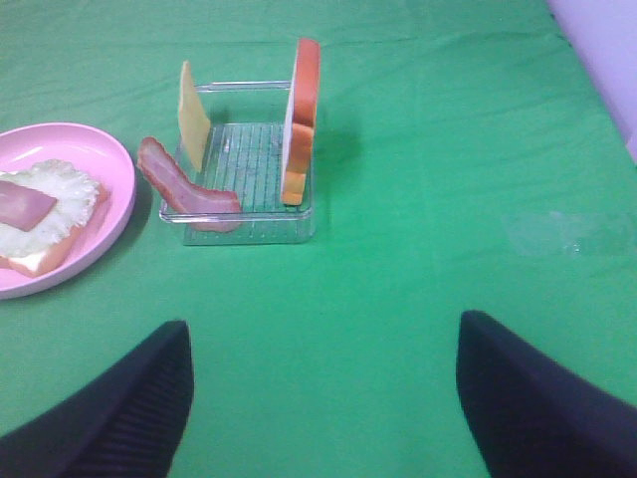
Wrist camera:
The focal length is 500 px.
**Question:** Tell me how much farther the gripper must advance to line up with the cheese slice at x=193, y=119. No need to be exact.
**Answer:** 0.42 m

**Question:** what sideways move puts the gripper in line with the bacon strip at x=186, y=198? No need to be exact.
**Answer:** left 0.11 m

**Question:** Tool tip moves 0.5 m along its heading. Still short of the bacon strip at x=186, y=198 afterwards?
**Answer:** no

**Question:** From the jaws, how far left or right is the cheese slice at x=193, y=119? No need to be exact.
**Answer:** left 0.12 m

